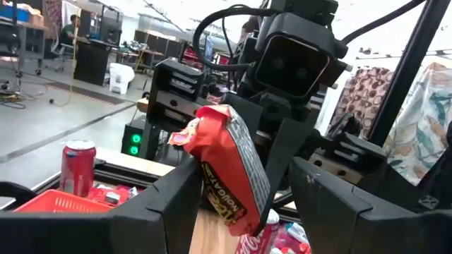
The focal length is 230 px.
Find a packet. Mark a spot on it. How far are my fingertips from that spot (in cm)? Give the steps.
Where the fingertips would meet: at (248, 168), depth ≈ 11.0 cm
Packet: at (214, 137), depth ≈ 9.2 cm
Ahead = object depth - fingertip depth = 9.2 - 11.0 = -1.8 cm
Right of the fingertips ≈ -1.5 cm
Down from the fingertips ≈ -1.5 cm
Straight-line distance = √(ahead² + right² + down²) = √((-1.8)² + (-1.5)² + (-1.5)²) = 2.8 cm
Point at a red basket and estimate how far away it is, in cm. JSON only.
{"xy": [55, 201], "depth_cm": 44.4}
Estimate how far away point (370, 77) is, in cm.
321.1
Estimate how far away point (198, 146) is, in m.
0.093
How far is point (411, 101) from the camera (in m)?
2.259
